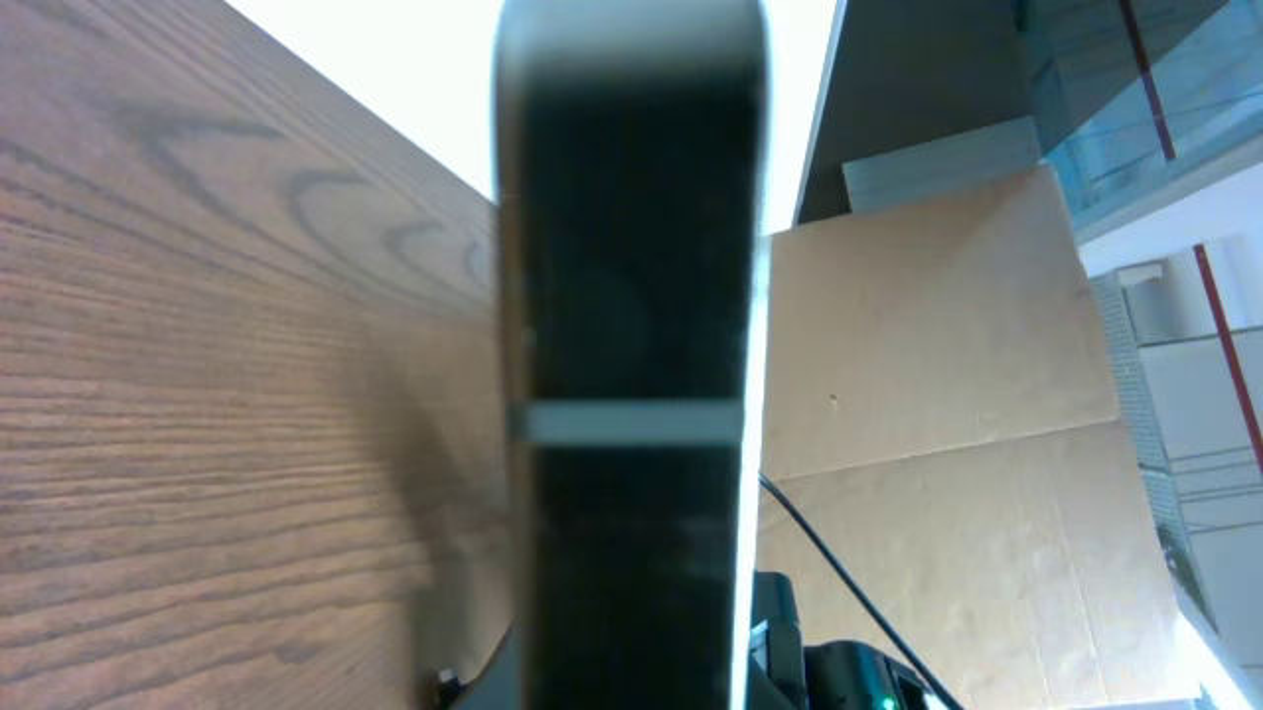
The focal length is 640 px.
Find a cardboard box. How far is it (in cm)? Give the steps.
Position in the image: (950, 456)
Edge pixels: (803, 514), (1123, 426)
Apparent size = sqrt((1123 - 803)**2 + (514 - 426)**2) = 332 px
Real size ~ 49.5 cm
Distance from the camera = focal length * real size / apparent size = 640 * 49.5 / 332 = 95.4 cm
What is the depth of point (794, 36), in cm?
51.2
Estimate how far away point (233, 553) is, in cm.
28.1
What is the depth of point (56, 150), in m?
0.240
